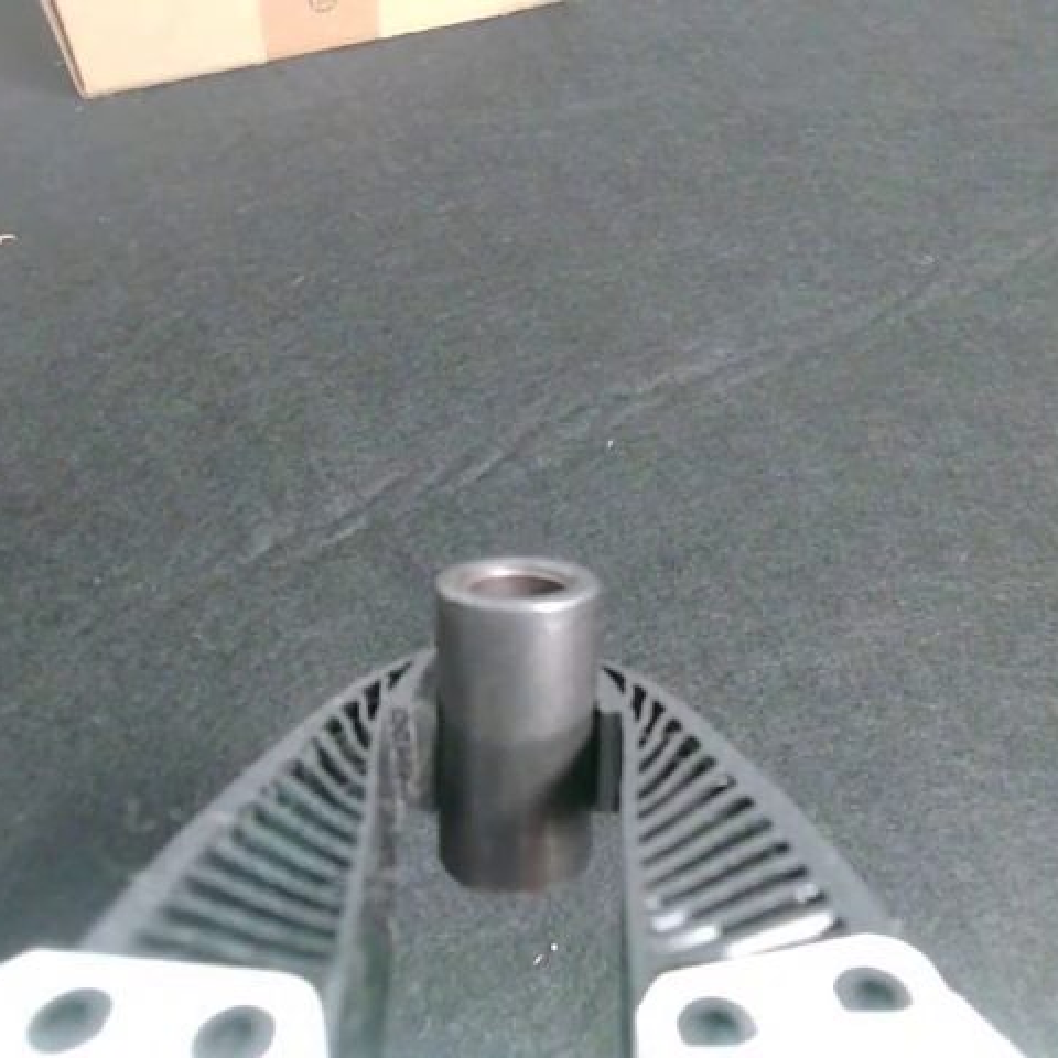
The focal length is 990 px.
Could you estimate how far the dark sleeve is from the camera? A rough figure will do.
12cm
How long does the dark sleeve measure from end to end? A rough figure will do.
4cm
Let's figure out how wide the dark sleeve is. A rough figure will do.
2cm
